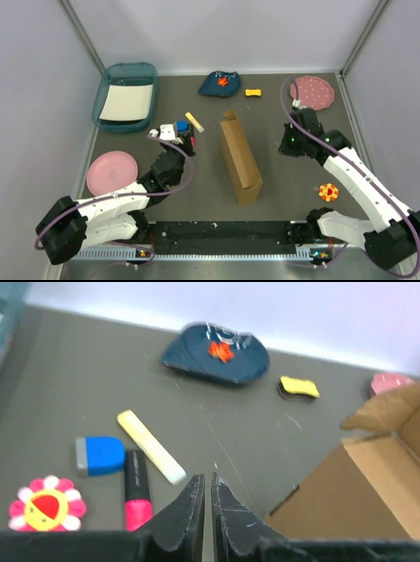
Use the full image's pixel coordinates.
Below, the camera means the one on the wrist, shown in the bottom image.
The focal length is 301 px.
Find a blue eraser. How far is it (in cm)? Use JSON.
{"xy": [100, 454], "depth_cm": 33.8}
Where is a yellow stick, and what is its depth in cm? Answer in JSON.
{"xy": [150, 446], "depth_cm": 37.4}
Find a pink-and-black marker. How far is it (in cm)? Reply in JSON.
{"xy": [136, 497], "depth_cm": 32.3}
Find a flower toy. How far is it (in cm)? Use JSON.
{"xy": [46, 505], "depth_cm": 28.8}
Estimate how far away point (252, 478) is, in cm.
40.4
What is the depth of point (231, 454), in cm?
42.0
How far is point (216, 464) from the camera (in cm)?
40.2
